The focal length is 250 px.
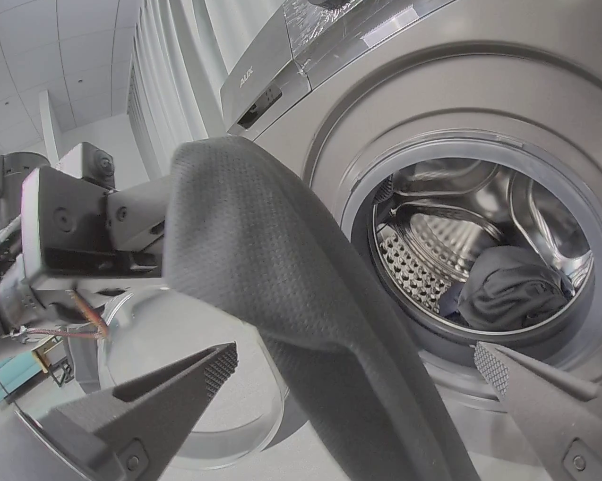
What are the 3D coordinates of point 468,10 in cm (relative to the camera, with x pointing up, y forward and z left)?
(16.4, 10.1, -11.0)

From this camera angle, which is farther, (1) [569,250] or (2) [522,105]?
(1) [569,250]

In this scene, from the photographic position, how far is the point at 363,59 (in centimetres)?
18.2

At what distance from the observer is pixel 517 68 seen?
0.103m

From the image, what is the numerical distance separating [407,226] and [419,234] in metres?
0.039

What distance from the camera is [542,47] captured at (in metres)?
0.081

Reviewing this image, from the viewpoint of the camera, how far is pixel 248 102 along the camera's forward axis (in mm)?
323

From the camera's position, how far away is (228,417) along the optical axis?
37.1cm

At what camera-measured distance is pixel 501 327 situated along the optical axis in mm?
278

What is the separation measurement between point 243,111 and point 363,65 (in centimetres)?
21.1

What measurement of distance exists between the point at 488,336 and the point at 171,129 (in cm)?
234.3

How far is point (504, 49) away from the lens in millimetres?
102

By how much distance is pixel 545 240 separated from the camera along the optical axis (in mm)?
325

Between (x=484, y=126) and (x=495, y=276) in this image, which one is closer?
(x=484, y=126)

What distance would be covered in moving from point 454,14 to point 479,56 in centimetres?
3.7

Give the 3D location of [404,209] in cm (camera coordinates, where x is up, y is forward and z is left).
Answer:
(7.8, 58.0, -25.9)

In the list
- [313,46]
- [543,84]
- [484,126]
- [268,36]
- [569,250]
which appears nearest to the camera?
[543,84]

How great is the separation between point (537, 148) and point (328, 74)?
0.673 feet

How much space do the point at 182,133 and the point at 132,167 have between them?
2743mm

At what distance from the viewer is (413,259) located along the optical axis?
1.855ft

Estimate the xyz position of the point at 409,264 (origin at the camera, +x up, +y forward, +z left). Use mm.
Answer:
(-61, 562, -264)

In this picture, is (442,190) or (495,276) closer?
(495,276)

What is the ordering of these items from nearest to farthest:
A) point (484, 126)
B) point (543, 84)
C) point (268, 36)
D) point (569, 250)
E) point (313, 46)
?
point (543, 84) → point (484, 126) → point (313, 46) → point (268, 36) → point (569, 250)
